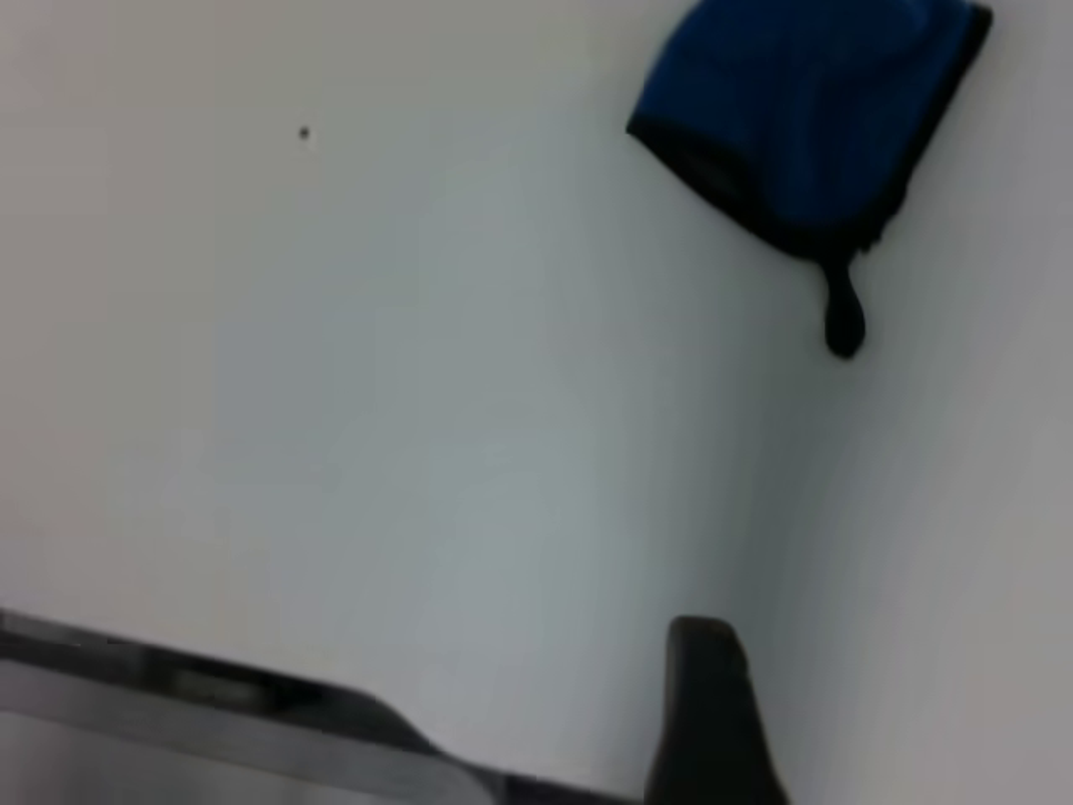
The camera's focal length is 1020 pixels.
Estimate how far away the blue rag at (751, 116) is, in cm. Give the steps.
Actual size ≈ 10.3 cm
Edge pixels: (650, 75), (908, 180)
Size in the image = √((908 - 650)² + (180 - 75)²) = 279 px
Depth = focal length · actual size / size in the image = 1020 · 10.3 / 279 = 37.7 cm
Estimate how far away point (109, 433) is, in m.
0.433
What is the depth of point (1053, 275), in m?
0.398
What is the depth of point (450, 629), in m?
0.452
